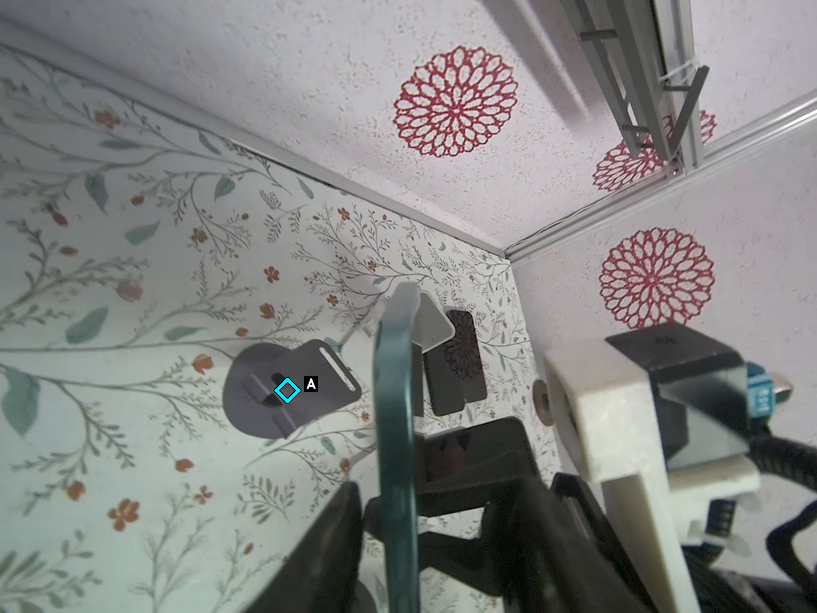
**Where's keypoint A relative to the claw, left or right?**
left

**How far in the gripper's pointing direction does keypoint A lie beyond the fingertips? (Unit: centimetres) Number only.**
16.4

